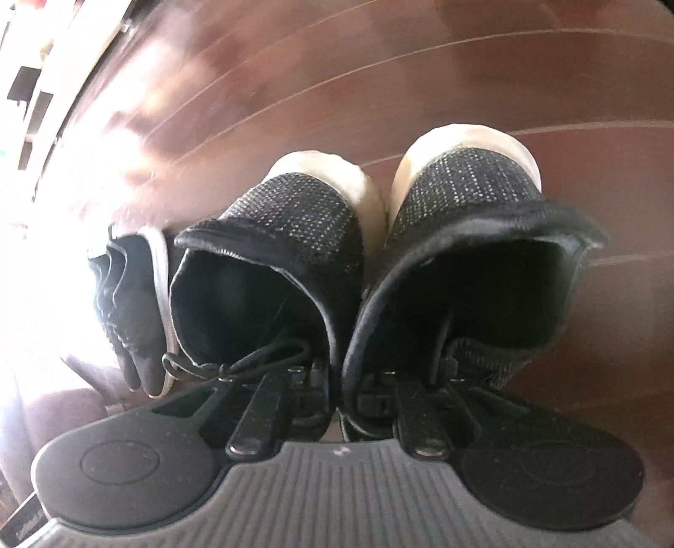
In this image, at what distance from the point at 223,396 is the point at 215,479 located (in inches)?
1.40

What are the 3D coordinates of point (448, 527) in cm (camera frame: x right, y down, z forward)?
(1.7, 3.9, 3.7)

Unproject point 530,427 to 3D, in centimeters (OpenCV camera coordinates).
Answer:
(4.5, 3.4, 6.0)

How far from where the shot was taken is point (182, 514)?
0.037 meters

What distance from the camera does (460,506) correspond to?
41 mm

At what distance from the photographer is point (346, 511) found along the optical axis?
4.2 cm

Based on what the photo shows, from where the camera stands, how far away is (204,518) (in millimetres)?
37

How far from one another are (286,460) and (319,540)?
0.021 metres

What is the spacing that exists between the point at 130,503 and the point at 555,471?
3.17 inches

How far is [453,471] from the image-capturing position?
0.050 metres

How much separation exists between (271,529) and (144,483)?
1.03 inches

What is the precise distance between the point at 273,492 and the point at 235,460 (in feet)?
0.043

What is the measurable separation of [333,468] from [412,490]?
1.6 cm

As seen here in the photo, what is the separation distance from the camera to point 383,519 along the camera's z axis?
0.131ft

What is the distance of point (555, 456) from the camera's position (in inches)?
1.88

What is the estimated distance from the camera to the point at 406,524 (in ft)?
0.127

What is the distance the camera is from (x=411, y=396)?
0.084 metres

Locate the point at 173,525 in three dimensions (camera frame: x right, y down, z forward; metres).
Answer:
(-0.027, 0.039, 0.034)
